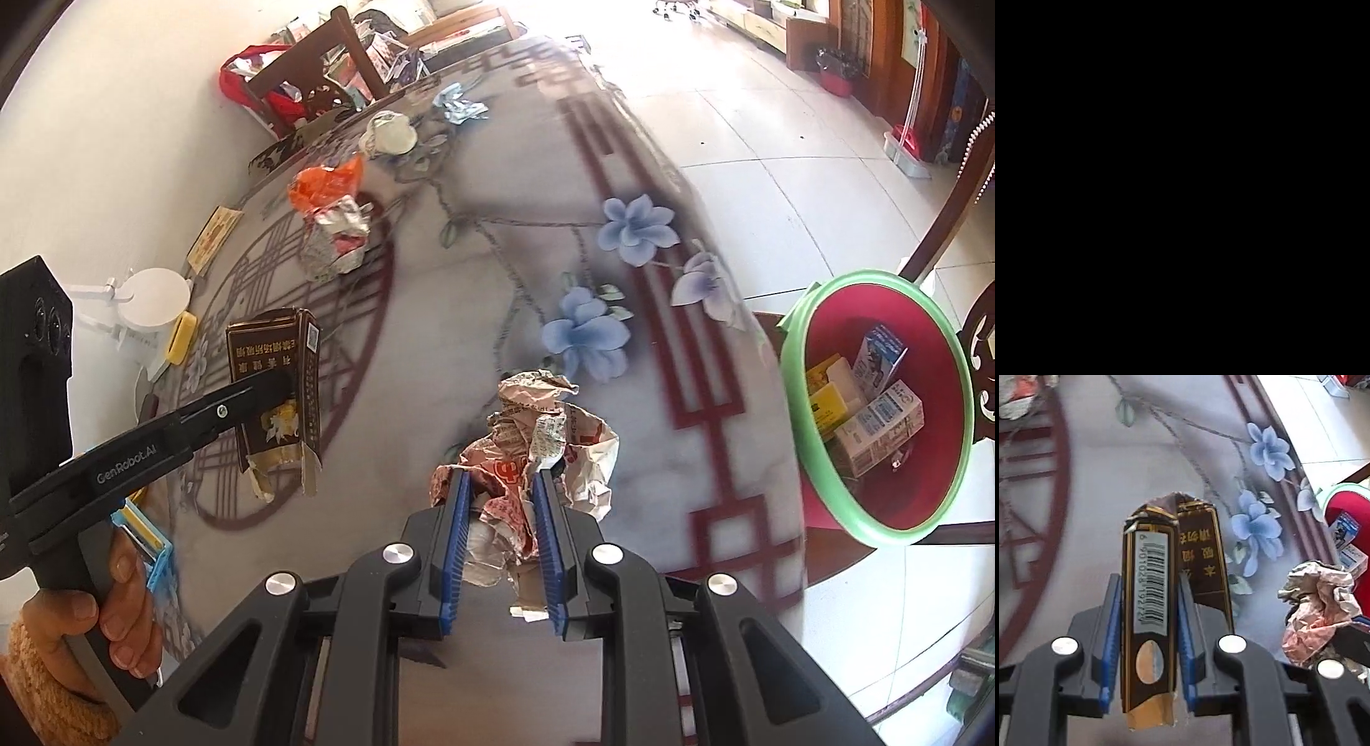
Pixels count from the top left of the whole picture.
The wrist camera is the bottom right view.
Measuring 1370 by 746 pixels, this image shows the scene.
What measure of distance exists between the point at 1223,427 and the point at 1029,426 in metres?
0.181

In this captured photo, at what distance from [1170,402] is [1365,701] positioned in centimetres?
28.7

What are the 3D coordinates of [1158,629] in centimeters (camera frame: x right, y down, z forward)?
(-0.8, 2.3, 10.5)

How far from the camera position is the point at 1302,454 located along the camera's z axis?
1489mm

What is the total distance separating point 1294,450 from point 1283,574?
14.1 cm

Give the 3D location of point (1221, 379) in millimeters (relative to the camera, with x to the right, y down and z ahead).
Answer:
(45, -195, 315)

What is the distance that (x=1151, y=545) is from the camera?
103mm

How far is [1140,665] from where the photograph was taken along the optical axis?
103mm

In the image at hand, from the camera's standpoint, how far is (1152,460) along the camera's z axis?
10.09 inches

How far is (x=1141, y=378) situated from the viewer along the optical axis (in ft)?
0.897

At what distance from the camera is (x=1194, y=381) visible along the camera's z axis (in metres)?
0.298

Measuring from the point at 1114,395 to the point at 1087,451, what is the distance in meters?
0.068

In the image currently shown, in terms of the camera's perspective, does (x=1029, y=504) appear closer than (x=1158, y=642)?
No

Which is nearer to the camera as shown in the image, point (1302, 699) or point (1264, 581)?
point (1302, 699)

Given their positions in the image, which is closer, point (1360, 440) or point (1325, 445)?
point (1325, 445)

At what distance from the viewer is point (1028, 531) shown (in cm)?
20.5

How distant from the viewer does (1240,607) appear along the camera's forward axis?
256 millimetres
